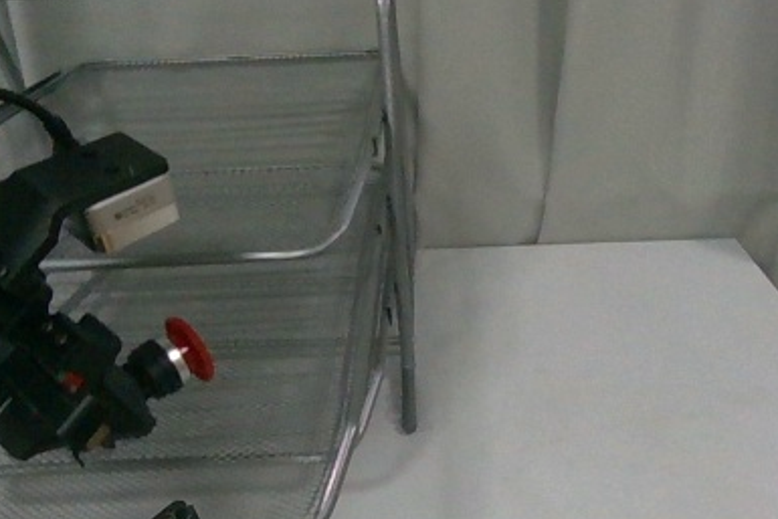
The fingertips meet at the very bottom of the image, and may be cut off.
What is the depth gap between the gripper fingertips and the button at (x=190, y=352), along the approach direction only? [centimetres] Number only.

26.4

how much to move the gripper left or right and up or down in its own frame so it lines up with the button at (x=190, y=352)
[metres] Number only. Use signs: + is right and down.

[-0.128, 0.143]

